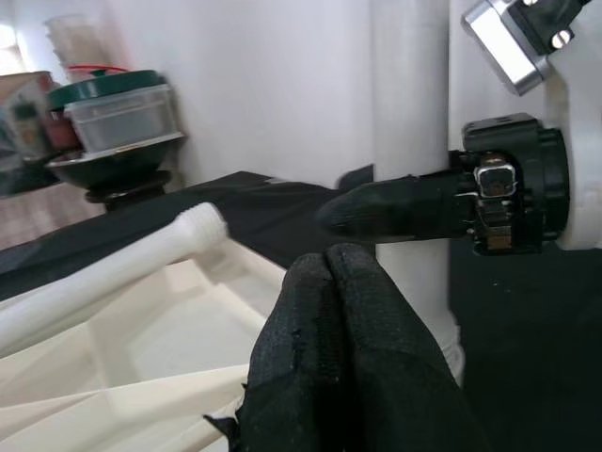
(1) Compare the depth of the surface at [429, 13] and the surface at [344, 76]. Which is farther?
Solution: The surface at [344, 76].
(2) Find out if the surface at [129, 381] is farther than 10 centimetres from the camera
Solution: Yep.
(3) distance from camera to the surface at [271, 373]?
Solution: Approximately 6.0 centimetres.
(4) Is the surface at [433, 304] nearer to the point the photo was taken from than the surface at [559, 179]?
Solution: Nope.
